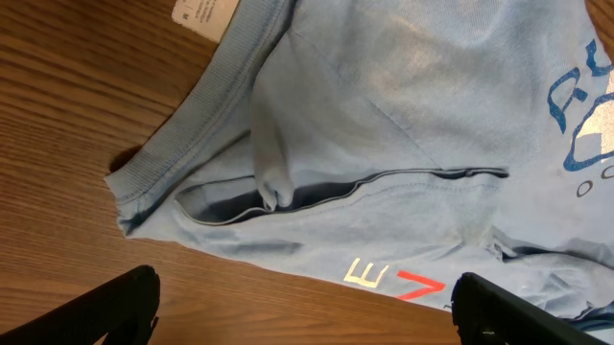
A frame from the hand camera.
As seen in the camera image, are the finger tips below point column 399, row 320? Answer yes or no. No
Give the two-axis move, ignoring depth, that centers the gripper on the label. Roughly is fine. 45mm left / 75mm up
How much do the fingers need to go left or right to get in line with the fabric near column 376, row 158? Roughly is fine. 40mm right
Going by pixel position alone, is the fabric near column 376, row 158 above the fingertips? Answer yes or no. Yes
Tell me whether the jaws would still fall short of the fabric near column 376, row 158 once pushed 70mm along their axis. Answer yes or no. Yes
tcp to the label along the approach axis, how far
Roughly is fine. 83mm
